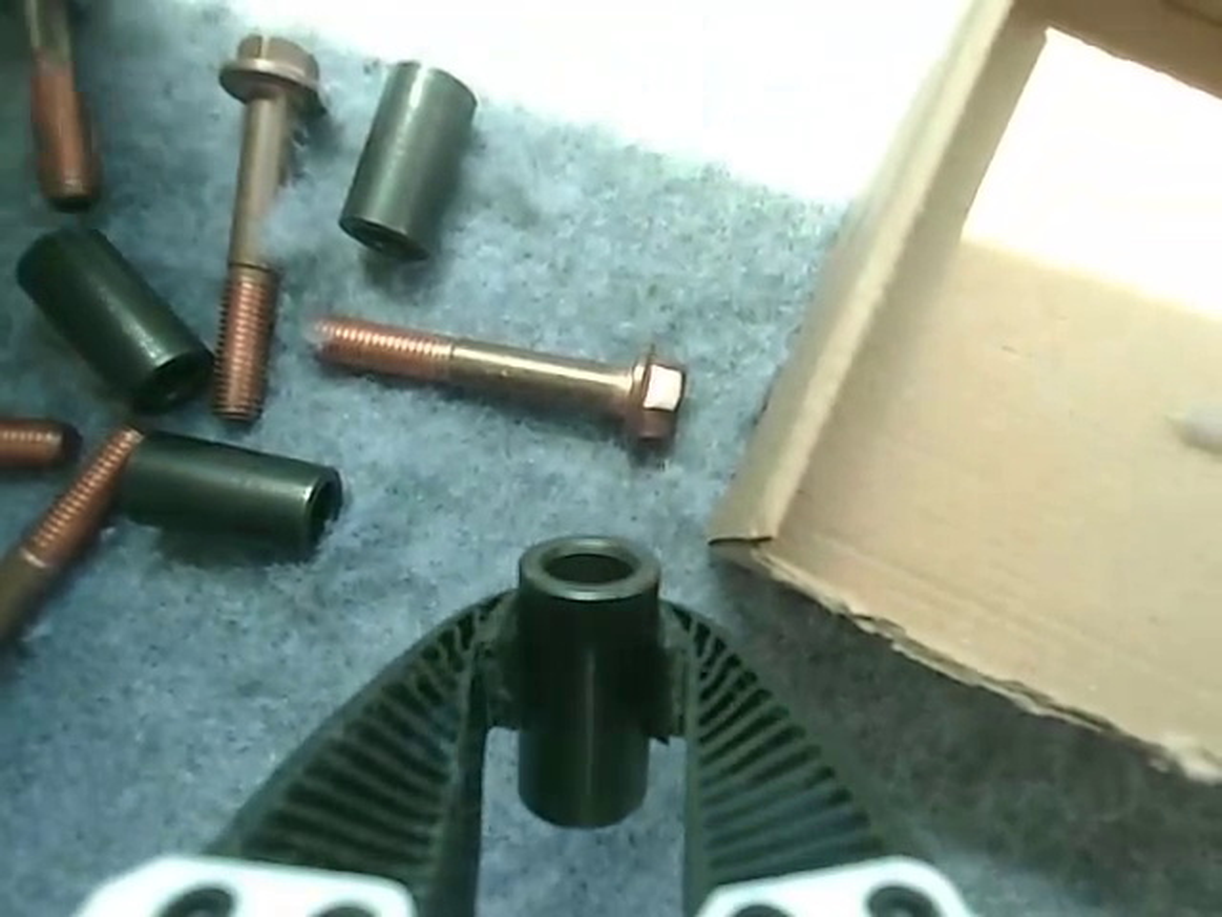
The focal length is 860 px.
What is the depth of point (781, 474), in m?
0.120
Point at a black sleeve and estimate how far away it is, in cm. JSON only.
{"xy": [585, 700], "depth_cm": 10.6}
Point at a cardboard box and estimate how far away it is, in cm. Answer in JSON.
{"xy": [993, 495], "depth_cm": 17.3}
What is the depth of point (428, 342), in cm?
16.9
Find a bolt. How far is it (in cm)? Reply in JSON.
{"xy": [499, 365], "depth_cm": 16.7}
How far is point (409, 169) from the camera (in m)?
0.165
